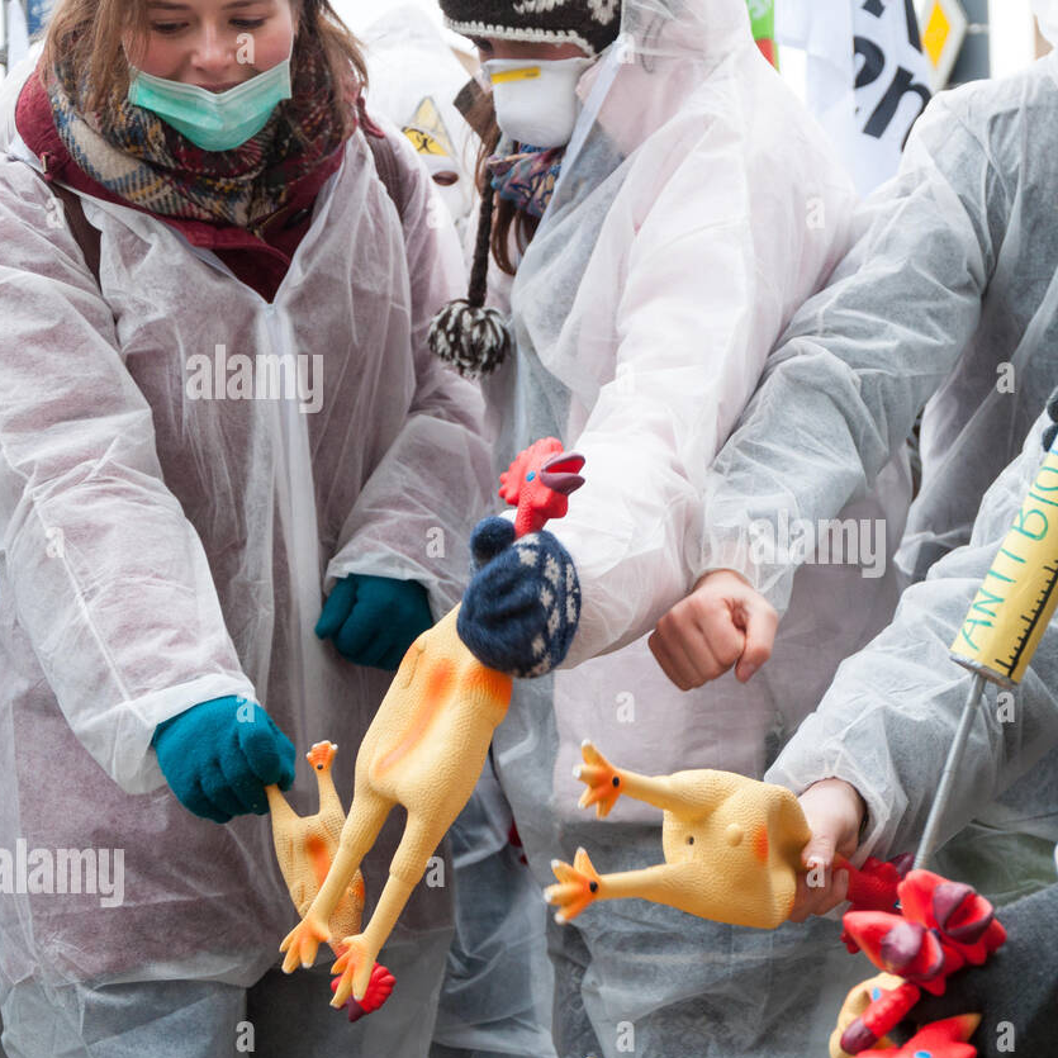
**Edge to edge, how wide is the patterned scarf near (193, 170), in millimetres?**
267 millimetres

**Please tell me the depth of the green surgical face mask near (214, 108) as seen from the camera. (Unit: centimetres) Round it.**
235 centimetres

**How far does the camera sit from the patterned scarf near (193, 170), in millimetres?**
2388 millimetres

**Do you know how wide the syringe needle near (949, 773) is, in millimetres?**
8 millimetres

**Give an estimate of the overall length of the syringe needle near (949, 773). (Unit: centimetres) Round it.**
15 centimetres

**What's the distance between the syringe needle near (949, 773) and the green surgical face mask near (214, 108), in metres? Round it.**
1.03 metres

